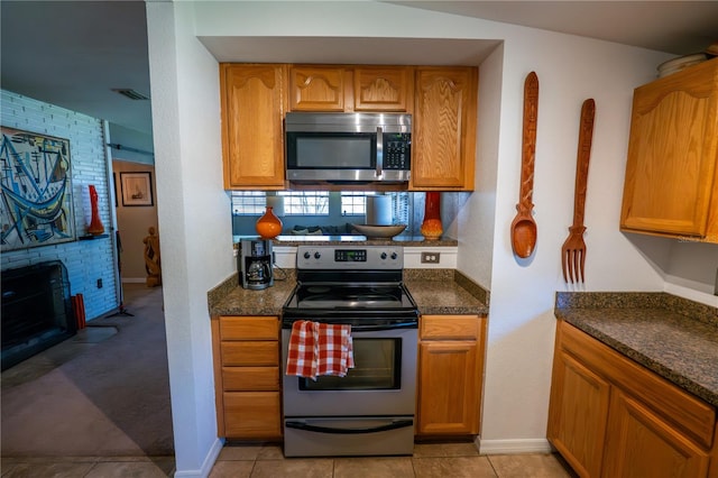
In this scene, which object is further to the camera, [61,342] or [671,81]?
[61,342]

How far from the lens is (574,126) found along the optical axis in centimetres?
171

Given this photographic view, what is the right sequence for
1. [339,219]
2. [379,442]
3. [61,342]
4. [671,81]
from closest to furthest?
[671,81] → [379,442] → [61,342] → [339,219]

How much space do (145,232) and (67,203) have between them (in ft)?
7.57

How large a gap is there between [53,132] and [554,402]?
4.93m

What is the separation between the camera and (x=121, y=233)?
579cm

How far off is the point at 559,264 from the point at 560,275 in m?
0.06

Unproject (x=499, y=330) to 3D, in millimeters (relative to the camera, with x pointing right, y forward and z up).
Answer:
(781, 1840, -507)

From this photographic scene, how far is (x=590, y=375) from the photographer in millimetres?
1558

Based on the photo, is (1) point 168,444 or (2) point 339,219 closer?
(1) point 168,444

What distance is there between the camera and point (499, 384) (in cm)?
188

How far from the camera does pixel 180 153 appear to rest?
150cm

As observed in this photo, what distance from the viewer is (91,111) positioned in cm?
367

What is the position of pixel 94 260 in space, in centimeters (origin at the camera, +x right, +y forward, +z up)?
(-317, 398, -26)

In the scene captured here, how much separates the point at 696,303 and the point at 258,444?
2.49 m

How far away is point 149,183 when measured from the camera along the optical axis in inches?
226

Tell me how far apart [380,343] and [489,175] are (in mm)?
1105

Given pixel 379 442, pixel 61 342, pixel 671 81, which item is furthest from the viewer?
pixel 61 342

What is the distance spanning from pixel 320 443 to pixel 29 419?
2019mm

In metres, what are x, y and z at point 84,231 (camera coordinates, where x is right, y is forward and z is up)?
(-3.17, 3.84, 0.08)

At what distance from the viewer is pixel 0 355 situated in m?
2.85

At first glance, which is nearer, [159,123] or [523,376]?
[159,123]

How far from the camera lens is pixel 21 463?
186 centimetres
